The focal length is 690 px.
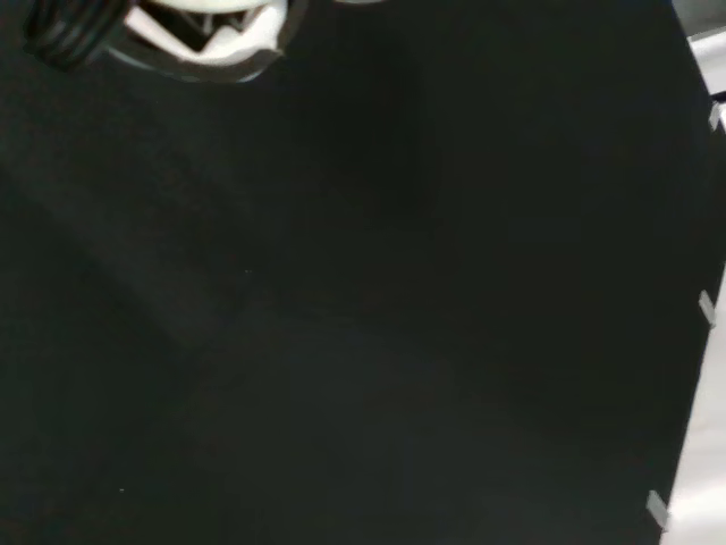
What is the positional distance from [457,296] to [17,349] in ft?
0.963

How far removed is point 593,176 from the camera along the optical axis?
0.657 metres

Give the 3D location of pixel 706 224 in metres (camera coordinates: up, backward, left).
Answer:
(0.059, -0.830, -0.403)

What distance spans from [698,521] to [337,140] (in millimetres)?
487

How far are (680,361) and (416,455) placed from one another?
1.351ft

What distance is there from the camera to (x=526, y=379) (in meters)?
0.542

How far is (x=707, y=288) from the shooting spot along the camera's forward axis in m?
0.810

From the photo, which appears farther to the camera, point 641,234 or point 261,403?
point 641,234

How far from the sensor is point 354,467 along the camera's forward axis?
0.411 m

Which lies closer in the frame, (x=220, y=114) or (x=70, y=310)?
(x=70, y=310)

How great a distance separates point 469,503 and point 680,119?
0.560 m

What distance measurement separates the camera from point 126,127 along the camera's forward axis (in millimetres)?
336

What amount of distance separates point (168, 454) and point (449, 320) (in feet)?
0.734

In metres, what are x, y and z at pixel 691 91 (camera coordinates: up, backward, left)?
(0.221, -0.847, -0.393)

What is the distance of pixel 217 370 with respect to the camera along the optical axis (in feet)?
1.166

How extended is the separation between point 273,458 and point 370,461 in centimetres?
7.2

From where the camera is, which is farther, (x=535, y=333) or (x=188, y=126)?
(x=535, y=333)

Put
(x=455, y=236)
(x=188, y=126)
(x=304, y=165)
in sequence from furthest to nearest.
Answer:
(x=455, y=236)
(x=304, y=165)
(x=188, y=126)

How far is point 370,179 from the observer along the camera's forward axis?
44.8 centimetres

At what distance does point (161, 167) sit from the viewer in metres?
0.347

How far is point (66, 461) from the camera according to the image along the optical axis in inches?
11.84

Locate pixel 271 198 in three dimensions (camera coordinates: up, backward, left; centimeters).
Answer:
(4.3, -39.2, 5.3)

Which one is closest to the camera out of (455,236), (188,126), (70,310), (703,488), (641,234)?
(70,310)
